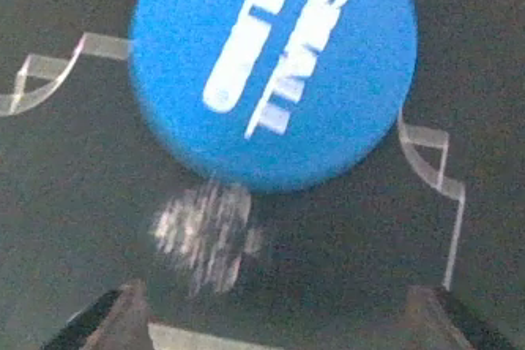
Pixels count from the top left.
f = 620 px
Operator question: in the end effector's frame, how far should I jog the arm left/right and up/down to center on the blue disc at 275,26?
Shift 1 mm left and 37 mm up.
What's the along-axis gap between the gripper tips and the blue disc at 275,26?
The blue disc at 275,26: 29 mm.
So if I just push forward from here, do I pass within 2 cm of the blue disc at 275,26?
no
